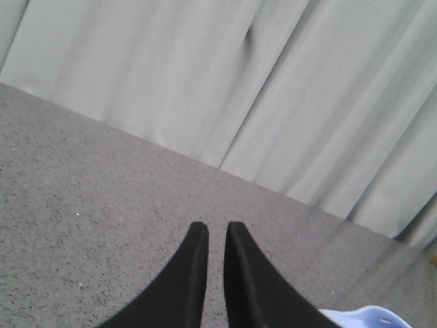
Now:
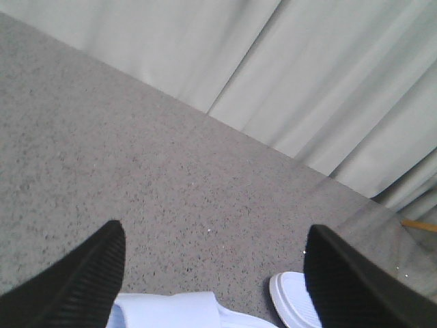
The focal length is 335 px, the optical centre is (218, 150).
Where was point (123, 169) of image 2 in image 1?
[146, 221]
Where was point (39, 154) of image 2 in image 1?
[70, 212]
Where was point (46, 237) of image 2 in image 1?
[81, 287]
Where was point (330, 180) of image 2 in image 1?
[347, 222]
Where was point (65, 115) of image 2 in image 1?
[90, 176]
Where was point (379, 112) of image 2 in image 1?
[383, 150]
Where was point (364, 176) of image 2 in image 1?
[382, 216]
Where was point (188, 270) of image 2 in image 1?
[218, 314]
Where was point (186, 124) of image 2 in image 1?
[200, 178]
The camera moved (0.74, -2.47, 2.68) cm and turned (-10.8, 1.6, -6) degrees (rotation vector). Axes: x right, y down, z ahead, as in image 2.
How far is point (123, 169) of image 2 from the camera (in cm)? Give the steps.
Match in image 1: (146, 221)
Lens distortion: small
Corrected for the turn = (146, 221) rotated by (10.8, -1.6, 6) degrees = (134, 149)
Parallax in y = 149 - 169 = -20 px
Pixels from centre = 149 - 150 = -1 px
Depth = (focal length · move down - pixels from centre · move ahead) / parallax = (335 · (-2.47) - (-1) · 2.68) / (-20) = (-827.45 - (-2.68)) / (-20) = -824.77 / (-20) = 41.2 cm
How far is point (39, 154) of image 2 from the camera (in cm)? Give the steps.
Match in image 1: (70, 212)
Lens distortion: small
Corrected for the turn = (70, 212) rotated by (10.8, -1.6, 6) degrees = (58, 132)
Parallax in y = 132 - 154 = -22 px
Pixels from centre = 132 - 150 = -18 px
Depth = (focal length · move down - pixels from centre · move ahead) / parallax = (335 · (-2.47) - (-18) · 2.68) / (-22) = (-827.45 - (-48.24)) / (-22) = -779.21 / (-22) = 35.4 cm
